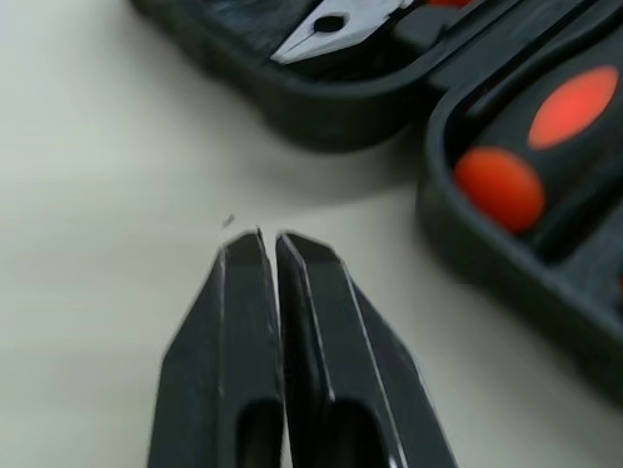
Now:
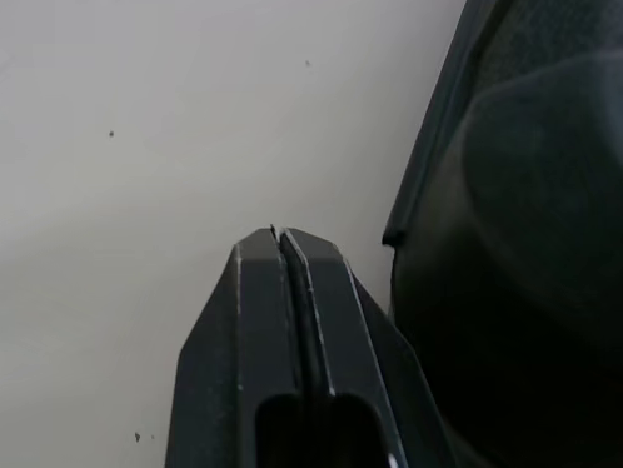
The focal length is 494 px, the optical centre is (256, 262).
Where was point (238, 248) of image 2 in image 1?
on the gripper
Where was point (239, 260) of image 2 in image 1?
on the gripper
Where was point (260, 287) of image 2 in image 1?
on the gripper
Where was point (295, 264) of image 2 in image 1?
on the gripper
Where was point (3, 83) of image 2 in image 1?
out of view
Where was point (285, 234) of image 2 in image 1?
on the gripper
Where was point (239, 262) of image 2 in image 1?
on the gripper
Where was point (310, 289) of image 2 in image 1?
on the gripper
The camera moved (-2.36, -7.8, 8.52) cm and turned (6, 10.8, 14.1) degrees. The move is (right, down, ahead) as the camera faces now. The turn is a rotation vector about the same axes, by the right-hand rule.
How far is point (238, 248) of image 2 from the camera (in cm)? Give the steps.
Match in image 1: it moves with the camera, so can't triangulate
Depth: about 7.7 cm
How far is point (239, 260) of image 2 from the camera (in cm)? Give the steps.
Match in image 1: it moves with the camera, so can't triangulate
Depth: about 7.3 cm
